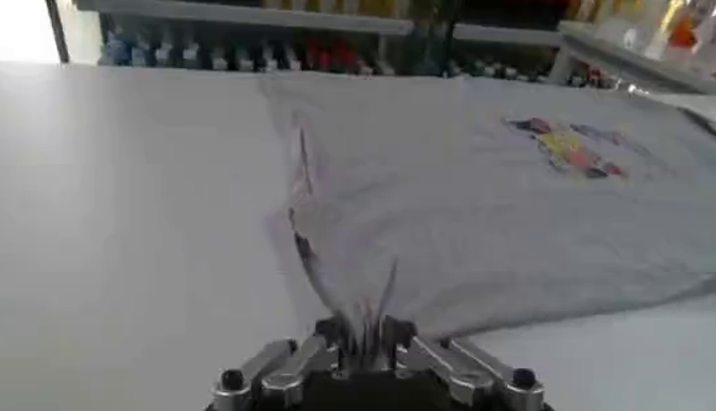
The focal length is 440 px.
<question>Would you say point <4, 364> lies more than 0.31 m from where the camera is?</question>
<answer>nope</answer>
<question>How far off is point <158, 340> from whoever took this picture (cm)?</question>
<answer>approx. 19.5 cm</answer>
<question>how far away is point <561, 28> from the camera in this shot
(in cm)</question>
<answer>approx. 134.3 cm</answer>
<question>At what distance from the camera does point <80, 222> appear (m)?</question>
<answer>approx. 0.250 m</answer>
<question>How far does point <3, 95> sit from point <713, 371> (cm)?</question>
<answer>approx. 53.5 cm</answer>
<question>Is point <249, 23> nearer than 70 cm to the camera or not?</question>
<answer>nope</answer>
